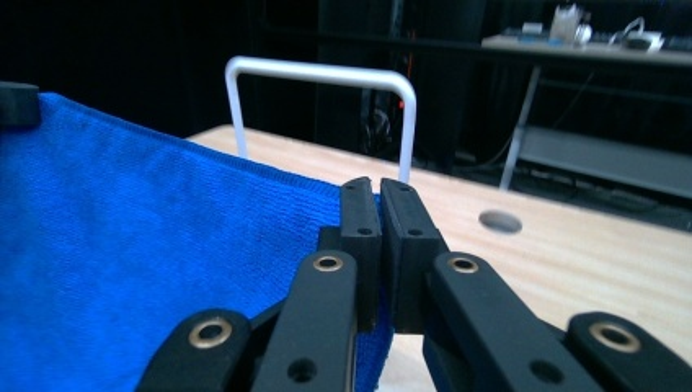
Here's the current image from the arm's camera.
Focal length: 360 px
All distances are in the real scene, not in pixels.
<question>What's the straight distance from the point at <216, 92> over to the point at <684, 278>?</question>
<answer>152 cm</answer>
<question>How far from the point at <245, 106> is the point at <420, 138>?</question>
<answer>100 cm</answer>
<question>Say the depth of the point at <216, 92>.</question>
<answer>148 cm</answer>
<question>Give me the depth of the point at <684, 278>.</question>
<answer>34 cm</answer>
